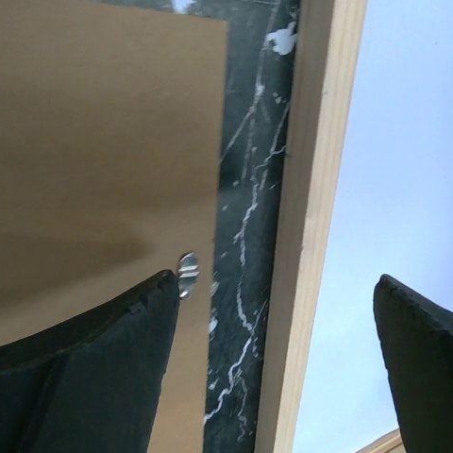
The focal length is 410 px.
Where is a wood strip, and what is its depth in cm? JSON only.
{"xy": [331, 18], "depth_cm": 14.3}
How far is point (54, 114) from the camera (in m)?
0.123
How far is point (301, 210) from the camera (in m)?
0.180
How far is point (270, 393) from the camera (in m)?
0.233
